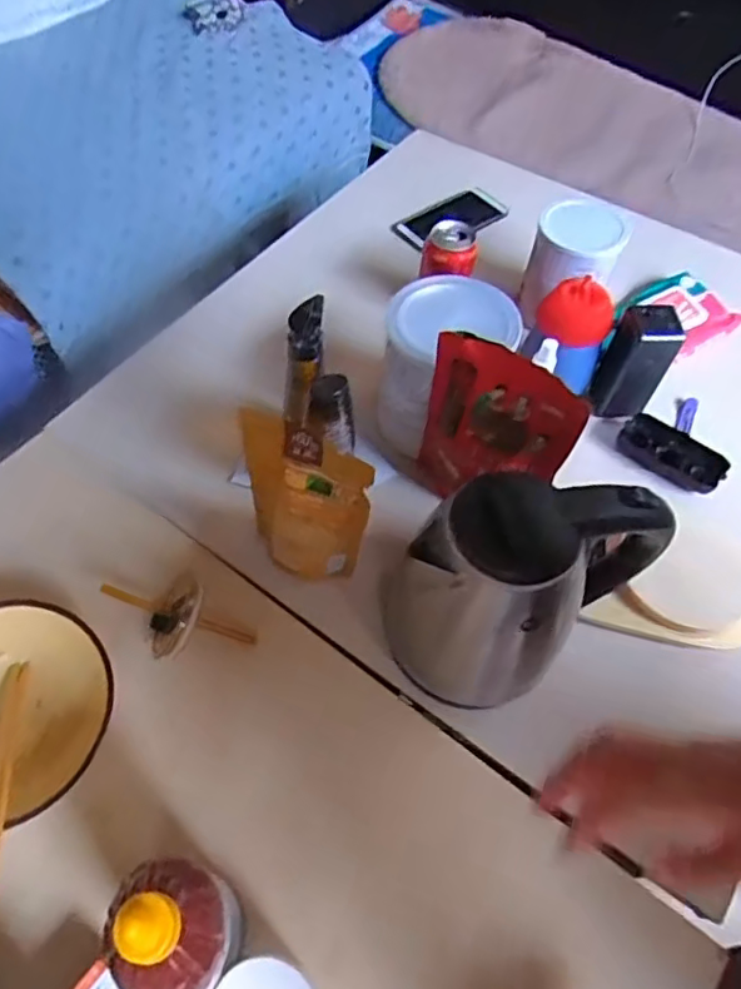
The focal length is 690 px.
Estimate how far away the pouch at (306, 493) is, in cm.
63.6
